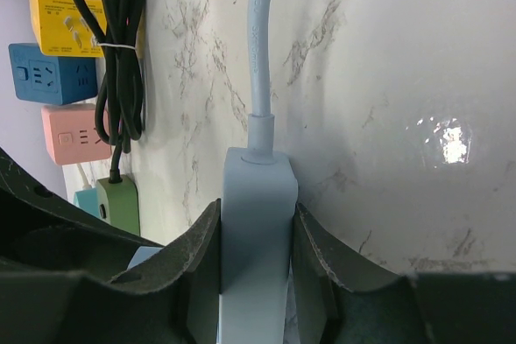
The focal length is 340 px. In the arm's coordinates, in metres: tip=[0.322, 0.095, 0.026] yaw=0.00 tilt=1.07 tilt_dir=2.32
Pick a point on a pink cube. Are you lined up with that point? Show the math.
Pink cube: at (73, 139)
Going straight down, the gripper lands at: (290, 202)
Gap right in the picture ~ -0.309 m
Gap up in the picture ~ 0.010 m
Picture right, in the arm's axes = (cos(yaw), sin(yaw)) = (cos(0.00), sin(0.00)) = (1.000, 0.000)
Picture up, in the arm's axes = (-sin(yaw), cos(yaw)) = (0.000, 1.000)
Move = gap right * picture right + gap up * picture up = -0.309 * (1.000, 0.000) + 0.010 * (0.000, 1.000) = (-0.309, 0.010) m
Target = tip + move = (0.322, 0.095) + (-0.309, 0.010) = (0.013, 0.105) m
Distance to move = sqrt((-0.309)**2 + 0.010**2) = 0.309 m
Lined up (within 0.02 m)? 0.309 >= 0.02, so no
